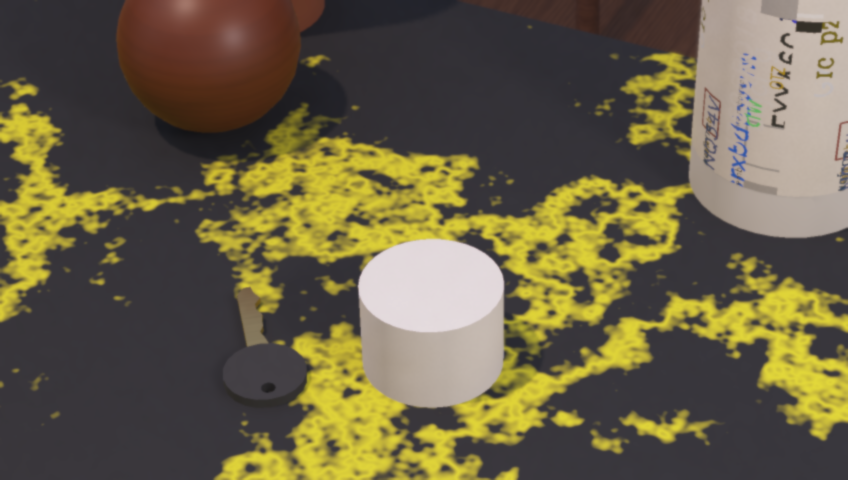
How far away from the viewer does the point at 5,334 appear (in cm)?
55.3

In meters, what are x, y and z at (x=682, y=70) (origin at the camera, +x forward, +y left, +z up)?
(0.649, -0.084, 0.055)

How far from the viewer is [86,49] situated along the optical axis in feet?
2.186

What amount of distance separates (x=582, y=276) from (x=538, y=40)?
12.5 centimetres

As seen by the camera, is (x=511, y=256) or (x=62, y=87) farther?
(x=62, y=87)

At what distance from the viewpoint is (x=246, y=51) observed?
59.2 cm

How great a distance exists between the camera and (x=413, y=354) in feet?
1.690

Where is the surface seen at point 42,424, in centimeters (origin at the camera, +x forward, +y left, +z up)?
(52.4, 10.1, -4.9)

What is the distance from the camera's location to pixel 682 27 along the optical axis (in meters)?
2.411

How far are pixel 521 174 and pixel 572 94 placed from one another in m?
0.046

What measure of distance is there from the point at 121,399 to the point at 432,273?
0.294 feet

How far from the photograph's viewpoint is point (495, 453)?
1.679 ft

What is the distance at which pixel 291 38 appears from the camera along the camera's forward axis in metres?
0.606

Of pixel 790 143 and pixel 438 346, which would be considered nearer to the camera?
pixel 438 346

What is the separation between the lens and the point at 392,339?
515mm

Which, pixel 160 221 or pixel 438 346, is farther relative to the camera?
pixel 160 221

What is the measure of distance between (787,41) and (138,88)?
197mm
